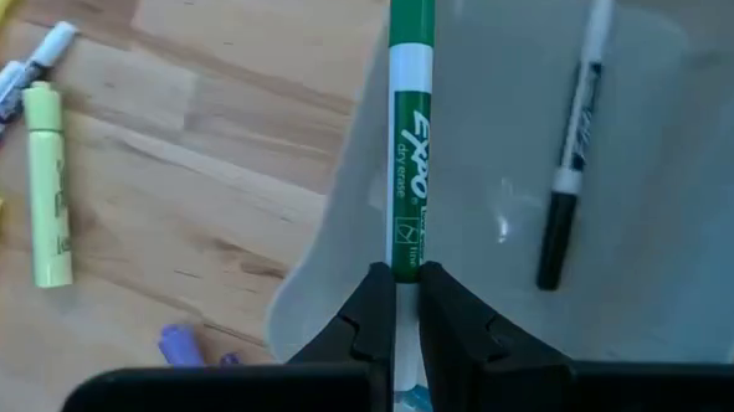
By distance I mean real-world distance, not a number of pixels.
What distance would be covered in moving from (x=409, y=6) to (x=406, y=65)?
0.013 meters

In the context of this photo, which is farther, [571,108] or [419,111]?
[571,108]

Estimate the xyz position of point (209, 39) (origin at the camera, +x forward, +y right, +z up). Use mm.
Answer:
(229, -90, 95)

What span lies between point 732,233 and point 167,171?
288 mm

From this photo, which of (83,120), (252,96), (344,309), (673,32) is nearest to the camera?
(344,309)

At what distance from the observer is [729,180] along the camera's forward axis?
0.173 metres

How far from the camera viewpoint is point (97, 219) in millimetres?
249

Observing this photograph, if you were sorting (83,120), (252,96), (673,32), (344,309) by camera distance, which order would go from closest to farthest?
(344,309)
(673,32)
(252,96)
(83,120)

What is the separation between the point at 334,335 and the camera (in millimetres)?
66

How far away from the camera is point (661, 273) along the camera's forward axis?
181 mm

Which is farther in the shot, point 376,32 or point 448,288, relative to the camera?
point 376,32

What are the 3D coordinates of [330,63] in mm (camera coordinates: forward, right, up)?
(215, -19, 76)

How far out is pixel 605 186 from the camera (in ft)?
0.612

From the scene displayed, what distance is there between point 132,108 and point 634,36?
270 mm

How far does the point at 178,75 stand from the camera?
23.4 cm

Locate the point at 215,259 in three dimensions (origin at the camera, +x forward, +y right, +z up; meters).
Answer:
(0.234, -0.088, -0.031)

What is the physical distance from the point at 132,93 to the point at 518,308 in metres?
0.249

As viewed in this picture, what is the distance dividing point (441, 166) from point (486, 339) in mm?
146

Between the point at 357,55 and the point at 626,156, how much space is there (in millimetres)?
141

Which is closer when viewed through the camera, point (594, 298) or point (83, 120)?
point (594, 298)

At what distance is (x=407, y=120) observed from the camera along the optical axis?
0.304 ft

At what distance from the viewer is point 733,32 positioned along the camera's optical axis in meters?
0.167

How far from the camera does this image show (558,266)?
188mm
